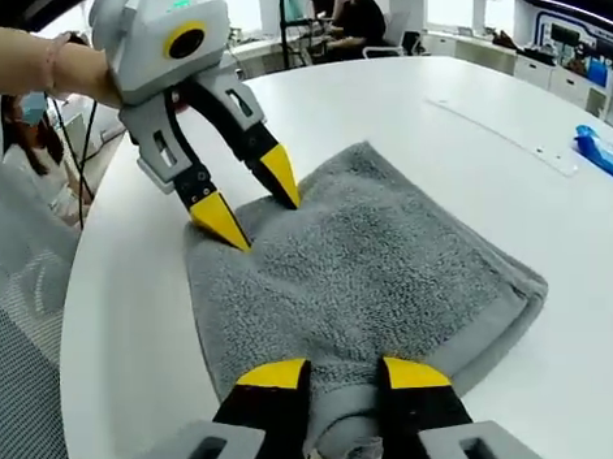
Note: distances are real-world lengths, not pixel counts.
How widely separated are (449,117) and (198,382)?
1.424ft

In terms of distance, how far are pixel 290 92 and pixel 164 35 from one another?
1.458ft

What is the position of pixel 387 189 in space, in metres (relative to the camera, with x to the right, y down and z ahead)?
(0.057, -0.029, 0.190)

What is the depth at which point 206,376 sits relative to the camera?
13.3cm

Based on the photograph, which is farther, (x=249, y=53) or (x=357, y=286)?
(x=249, y=53)

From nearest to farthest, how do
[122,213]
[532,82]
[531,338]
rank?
[531,338] < [122,213] < [532,82]

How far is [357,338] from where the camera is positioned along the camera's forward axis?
12.4cm

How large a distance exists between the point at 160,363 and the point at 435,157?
1.006ft

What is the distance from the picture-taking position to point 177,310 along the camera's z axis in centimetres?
16.9

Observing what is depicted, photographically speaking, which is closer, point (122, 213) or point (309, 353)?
point (309, 353)

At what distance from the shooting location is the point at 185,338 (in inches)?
6.00

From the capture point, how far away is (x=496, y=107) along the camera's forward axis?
1.276 feet

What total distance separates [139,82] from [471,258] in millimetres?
217

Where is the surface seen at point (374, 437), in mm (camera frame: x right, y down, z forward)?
(25, 83, 84)

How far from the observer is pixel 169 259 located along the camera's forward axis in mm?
206

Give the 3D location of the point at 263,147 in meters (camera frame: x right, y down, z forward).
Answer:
(-0.031, -0.058, 0.187)

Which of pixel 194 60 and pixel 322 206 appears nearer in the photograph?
pixel 194 60

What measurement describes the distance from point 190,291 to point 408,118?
34.7 cm

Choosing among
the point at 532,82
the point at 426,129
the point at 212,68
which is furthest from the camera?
the point at 532,82

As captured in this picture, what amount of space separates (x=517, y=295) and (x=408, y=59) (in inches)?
36.90

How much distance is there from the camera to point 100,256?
8.95 inches

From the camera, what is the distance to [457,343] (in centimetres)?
10.8

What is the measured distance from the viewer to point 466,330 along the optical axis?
4.33 inches
